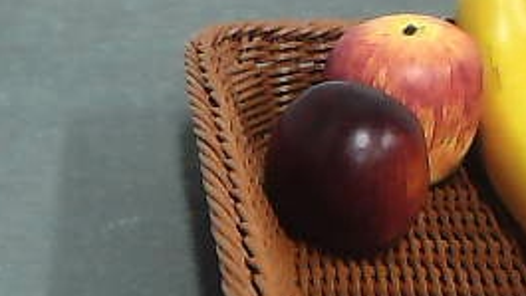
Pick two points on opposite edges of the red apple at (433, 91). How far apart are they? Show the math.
Real size ~ 6.7 cm
Endpoints: (367, 21), (474, 135)
Apparent size = sqrt((474 - 367)**2 + (135 - 21)**2) = 156 px
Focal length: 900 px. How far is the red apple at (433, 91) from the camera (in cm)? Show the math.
Distance = focal length * real size / apparent size = 900 * 6.7 / 156 = 38.7 cm
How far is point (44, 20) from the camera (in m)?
0.629
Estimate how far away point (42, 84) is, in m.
0.533
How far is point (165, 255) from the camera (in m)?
0.379
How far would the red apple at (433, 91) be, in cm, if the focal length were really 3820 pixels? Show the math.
Distance = focal length * real size / apparent size = 3820 * 6.7 / 156 = 164.1 cm
